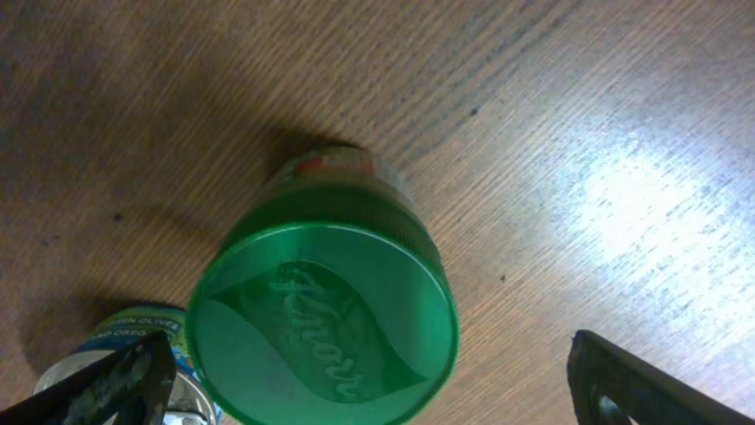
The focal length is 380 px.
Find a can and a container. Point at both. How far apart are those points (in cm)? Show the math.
Can: at (122, 328), depth ≈ 16.3 cm
Container: at (323, 322), depth ≈ 9.3 cm
Difference in the image plane ≈ 9.9 cm
Depth difference = 16.3 − 9.3 = 7.0 cm
Total distance = √(difference in the image plane² + depth difference²) = √(9.9² + 7.0²) = 12.1 cm
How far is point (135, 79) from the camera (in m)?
0.147
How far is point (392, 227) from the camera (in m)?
0.091
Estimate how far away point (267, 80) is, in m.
0.149
